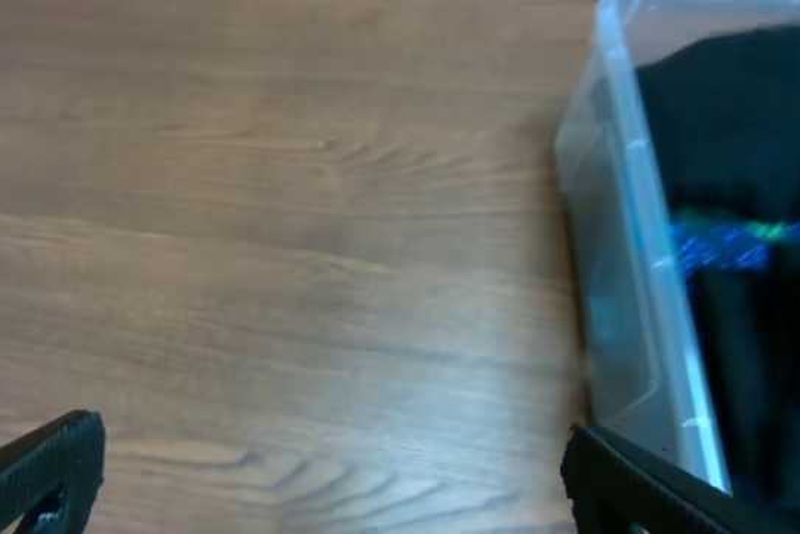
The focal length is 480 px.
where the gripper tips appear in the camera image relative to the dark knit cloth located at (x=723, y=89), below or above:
below
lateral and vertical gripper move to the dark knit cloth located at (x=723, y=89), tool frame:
right by 27.0 centimeters; up by 3.8 centimeters
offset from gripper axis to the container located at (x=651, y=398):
right by 17.0 centimeters; down by 10.2 centimeters
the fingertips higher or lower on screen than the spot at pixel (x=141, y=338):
lower
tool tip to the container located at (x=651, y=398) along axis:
12.8 centimeters
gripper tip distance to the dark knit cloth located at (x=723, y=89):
39.0 centimeters
